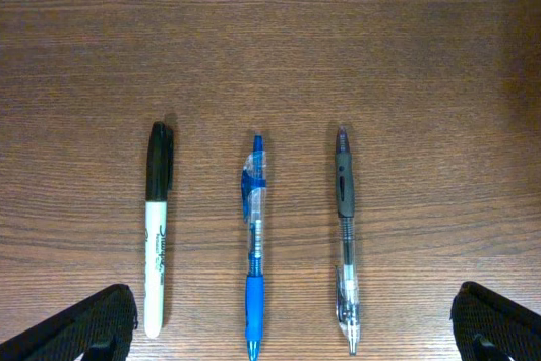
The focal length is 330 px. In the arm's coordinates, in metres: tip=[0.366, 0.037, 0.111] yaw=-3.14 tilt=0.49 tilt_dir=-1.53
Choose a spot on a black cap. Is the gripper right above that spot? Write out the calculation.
Black cap: pixel (161, 140)
Spot straight below the gripper: (300, 242)
Offset right in the image ≈ -0.089 m
Offset up in the image ≈ 0.063 m
Image right, in the arm's axes = (cos(yaw), sin(yaw)) = (cos(-3.14), sin(-3.14)) = (-1.000, -0.002)
Image up, in the arm's axes = (-sin(yaw), cos(yaw)) = (0.002, -1.000)
Move = offset right × image right + offset up × image up = -0.089 × (-1.000, -0.002) + 0.063 × (0.002, -1.000) = (0.089, -0.063) m
Target = tip + move = (0.366, 0.037) + (0.089, -0.063) = (0.455, -0.026) m
Distance to move = √(0.089² + (-0.063)²) = 0.109 m
Lined up (within 0.02 m)? 0.109 ≥ 0.02, so no
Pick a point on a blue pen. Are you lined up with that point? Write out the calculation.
Blue pen: pixel (253, 174)
Spot straight below the gripper: (300, 242)
Offset right in the image ≈ -0.030 m
Offset up in the image ≈ 0.043 m
Image right, in the arm's axes = (cos(yaw), sin(yaw)) = (cos(-3.14), sin(-3.14)) = (-1.000, -0.002)
Image up, in the arm's axes = (-sin(yaw), cos(yaw)) = (0.002, -1.000)
Move = offset right × image right + offset up × image up = -0.030 × (-1.000, -0.002) + 0.043 × (0.002, -1.000) = (0.030, -0.043) m
Target = tip + move = (0.366, 0.037) + (0.030, -0.043) = (0.396, -0.006) m
Distance to move = √(0.030² + (-0.043)²) = 0.052 m
Lined up (within 0.02 m)? 0.052 ≥ 0.02, so no
